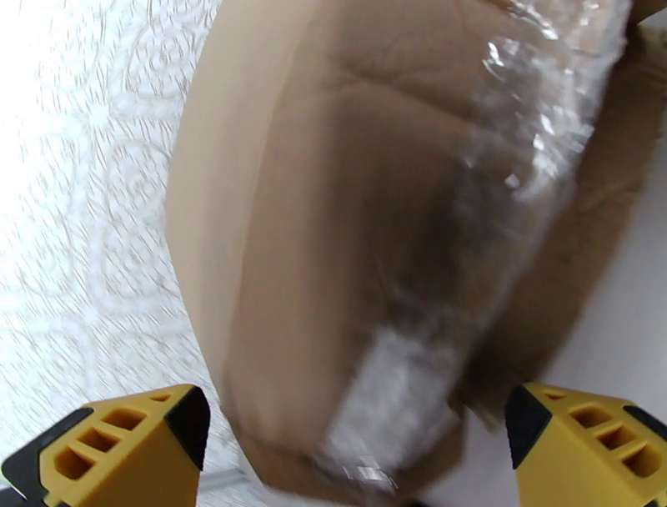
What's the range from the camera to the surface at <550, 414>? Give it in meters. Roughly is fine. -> 0.07
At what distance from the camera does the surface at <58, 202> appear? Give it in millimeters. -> 294
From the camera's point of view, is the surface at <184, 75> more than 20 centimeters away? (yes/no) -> Yes
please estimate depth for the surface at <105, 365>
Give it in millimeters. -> 366
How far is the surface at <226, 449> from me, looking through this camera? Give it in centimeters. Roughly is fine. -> 52
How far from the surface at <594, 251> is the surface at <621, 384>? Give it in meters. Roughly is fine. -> 0.07
